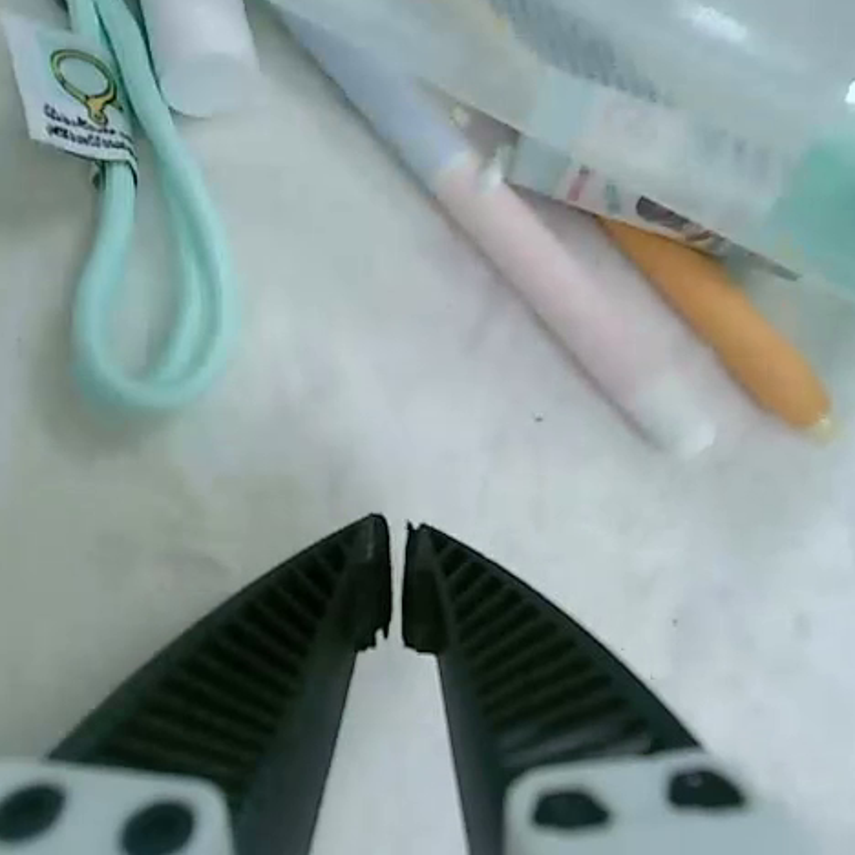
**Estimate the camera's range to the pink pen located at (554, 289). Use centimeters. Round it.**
16

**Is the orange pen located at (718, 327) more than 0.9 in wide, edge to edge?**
no

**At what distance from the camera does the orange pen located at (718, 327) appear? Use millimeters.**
159

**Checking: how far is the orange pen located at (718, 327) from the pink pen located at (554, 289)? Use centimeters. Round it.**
3

